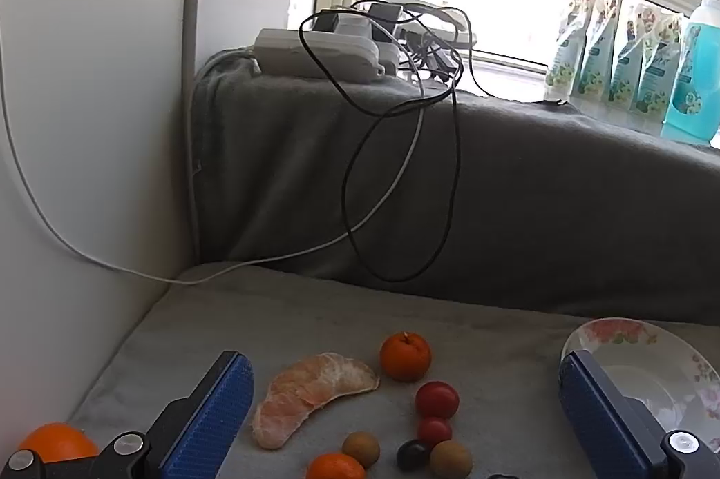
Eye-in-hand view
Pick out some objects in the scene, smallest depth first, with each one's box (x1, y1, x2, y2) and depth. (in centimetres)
1. brown longan: [341, 431, 381, 469], 25.0 cm
2. red cherry tomato: [417, 417, 452, 448], 27.2 cm
3. red cherry tomato: [415, 380, 460, 419], 29.2 cm
4. peeled pomelo segment: [252, 353, 379, 449], 29.2 cm
5. white power strip: [253, 29, 385, 84], 37.3 cm
6. detergent refill pouch: [607, 3, 661, 112], 63.9 cm
7. detergent refill pouch: [632, 10, 684, 126], 65.4 cm

